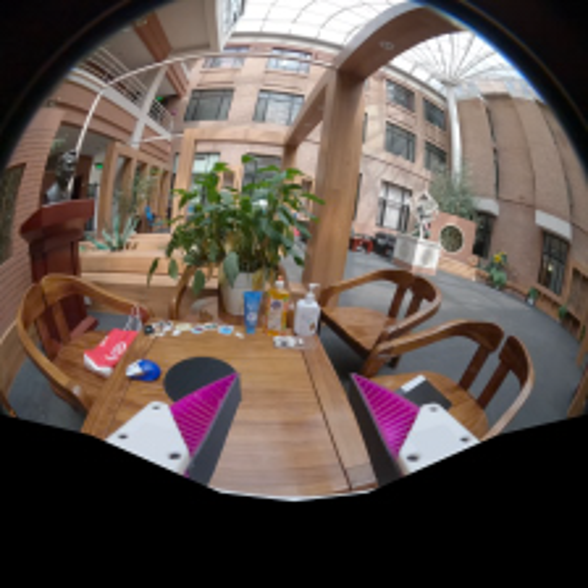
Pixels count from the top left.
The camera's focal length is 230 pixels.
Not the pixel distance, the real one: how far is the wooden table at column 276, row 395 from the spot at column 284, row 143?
Roughly 16.1ft.

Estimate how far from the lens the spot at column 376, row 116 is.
Roughly 17.8ft.

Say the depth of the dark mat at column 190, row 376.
Roughly 1.8ft.

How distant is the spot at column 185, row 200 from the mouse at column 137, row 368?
Roughly 3.1ft.

